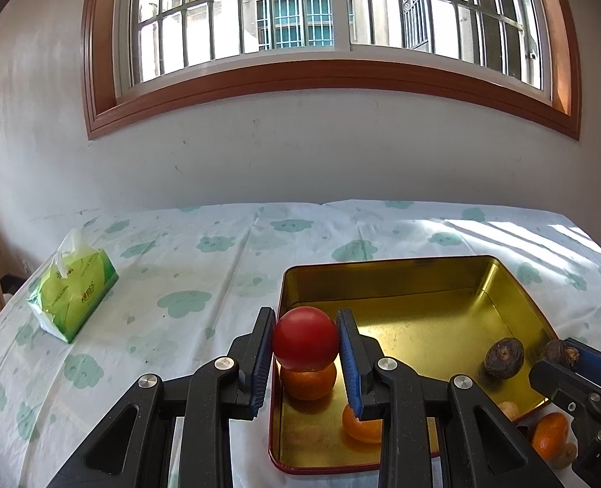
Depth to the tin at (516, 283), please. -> Maybe 7.4 inches.
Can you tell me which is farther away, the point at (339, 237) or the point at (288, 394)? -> The farther one is the point at (339, 237).
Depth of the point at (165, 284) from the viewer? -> 11.8 inches, roughly.
